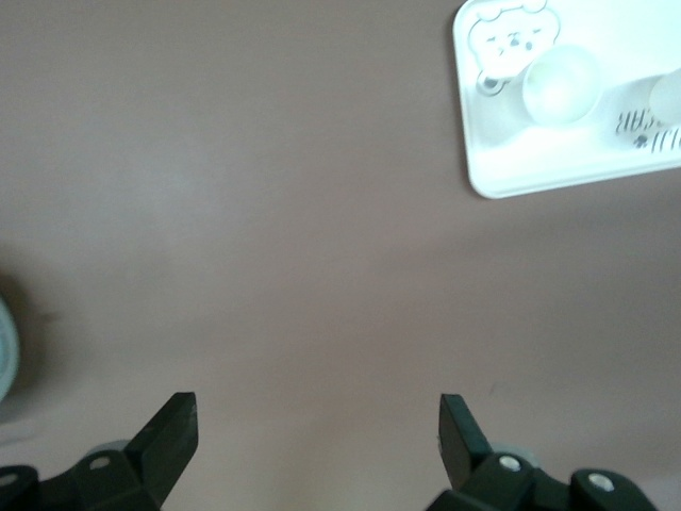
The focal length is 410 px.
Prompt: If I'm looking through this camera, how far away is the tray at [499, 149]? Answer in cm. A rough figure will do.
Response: ~48 centimeters.

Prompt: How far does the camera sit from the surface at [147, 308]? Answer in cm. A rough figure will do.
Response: ~53 centimeters.

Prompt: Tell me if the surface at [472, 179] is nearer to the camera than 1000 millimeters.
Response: Yes.

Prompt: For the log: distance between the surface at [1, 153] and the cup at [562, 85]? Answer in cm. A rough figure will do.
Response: ~66 centimeters.

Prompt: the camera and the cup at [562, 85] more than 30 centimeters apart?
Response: Yes.

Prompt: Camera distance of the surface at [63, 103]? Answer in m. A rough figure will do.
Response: ~0.48 meters.

